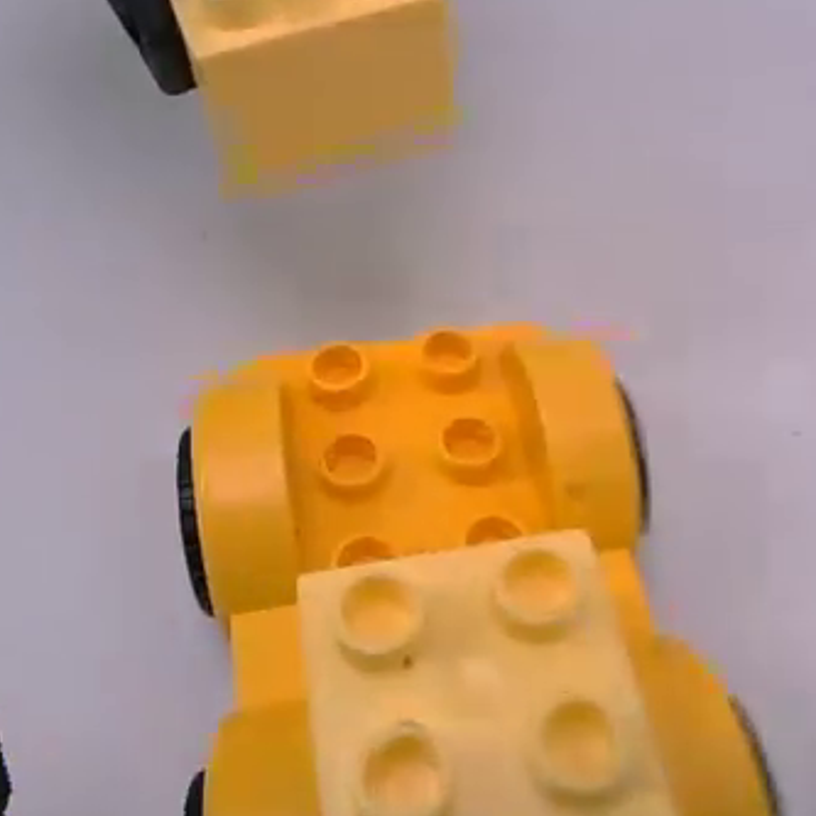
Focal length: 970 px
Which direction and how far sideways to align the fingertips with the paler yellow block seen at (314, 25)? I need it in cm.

left 1.8 centimeters

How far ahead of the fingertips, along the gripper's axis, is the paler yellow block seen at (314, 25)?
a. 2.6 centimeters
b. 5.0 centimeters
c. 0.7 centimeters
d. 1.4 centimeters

b.

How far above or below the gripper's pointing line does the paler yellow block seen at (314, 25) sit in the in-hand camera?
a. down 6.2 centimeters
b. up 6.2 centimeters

b.

